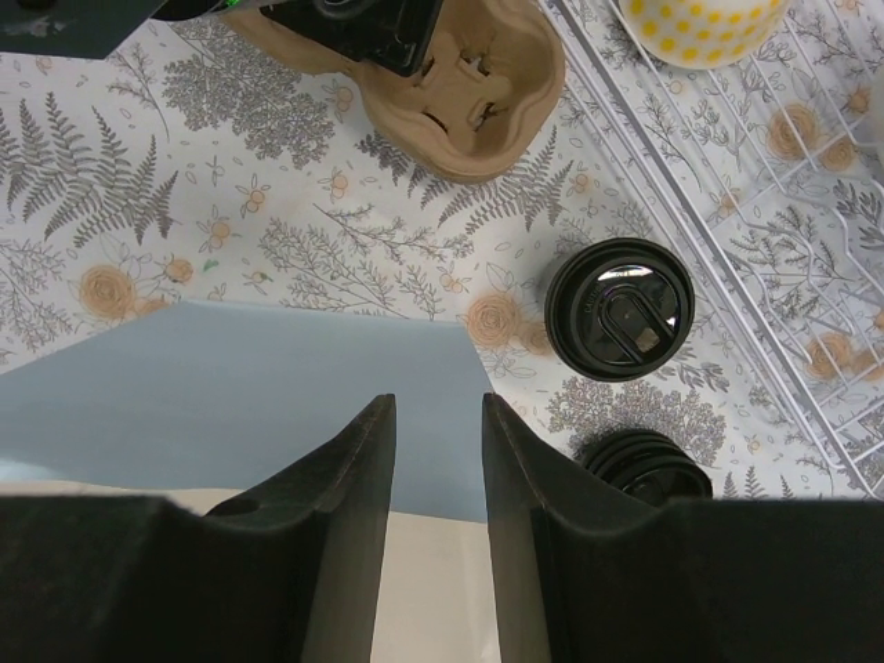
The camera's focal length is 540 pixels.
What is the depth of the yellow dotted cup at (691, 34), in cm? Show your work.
True size ≈ 8.6 cm
Edges: (634, 34), (770, 34)
Size in the image = 770 − 634 = 136 px
Distance = focal length × true size / size in the image = 540 × 8.6 / 136 = 34.1 cm
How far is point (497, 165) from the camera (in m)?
0.315
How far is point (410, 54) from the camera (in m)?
0.229
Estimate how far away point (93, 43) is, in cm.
11.3
